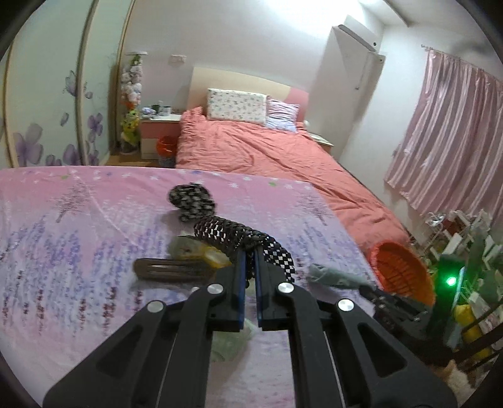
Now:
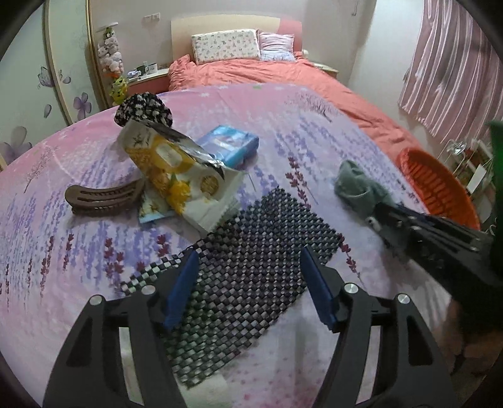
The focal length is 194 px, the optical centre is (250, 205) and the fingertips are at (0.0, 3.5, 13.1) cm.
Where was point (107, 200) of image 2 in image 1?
[177, 274]
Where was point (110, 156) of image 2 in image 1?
[163, 229]
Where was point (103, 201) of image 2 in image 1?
[173, 276]
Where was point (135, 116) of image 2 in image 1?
[192, 206]
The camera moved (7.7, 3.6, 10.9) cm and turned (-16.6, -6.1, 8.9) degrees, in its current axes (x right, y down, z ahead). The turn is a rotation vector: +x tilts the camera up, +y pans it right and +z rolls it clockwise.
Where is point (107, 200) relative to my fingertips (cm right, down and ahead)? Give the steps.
In image 1: (177, 274)
Lens distortion: too large to triangulate
Estimated depth ≈ 14.7 cm
Right of the camera ≈ -13.7 cm
Down from the camera ≈ -0.4 cm
Offset = (right, down, depth) − fingertips = (-13.7, -0.4, 14.7) − (0.0, 3.5, 13.1) = (-13.7, -3.9, 1.6) cm
Would the fingertips close on that exact spot? no
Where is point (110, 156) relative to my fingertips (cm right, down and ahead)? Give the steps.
In image 1: (163, 229)
Lens distortion: too large to triangulate
Estimated depth ≈ 20.1 cm
Right of the camera ≈ -18.5 cm
Down from the camera ≈ -6.5 cm
Offset = (right, down, depth) − fingertips = (-18.5, -6.5, 20.1) − (0.0, 3.5, 13.1) = (-18.5, -10.0, 7.0) cm
Would the fingertips close on that exact spot? no
